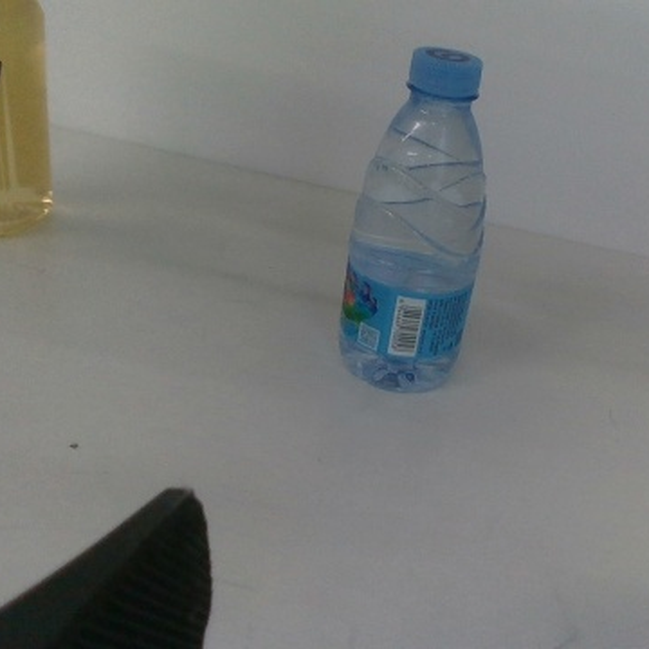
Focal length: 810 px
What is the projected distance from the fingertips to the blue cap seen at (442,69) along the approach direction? about 268 millimetres
